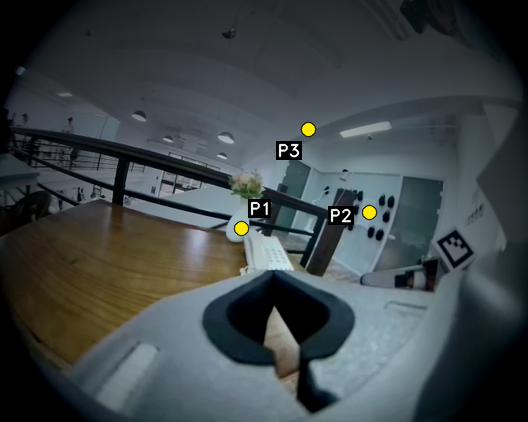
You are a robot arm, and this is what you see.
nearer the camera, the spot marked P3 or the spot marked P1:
spot marked P1
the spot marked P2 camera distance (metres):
2.8
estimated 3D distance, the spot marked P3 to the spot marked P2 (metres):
2.6
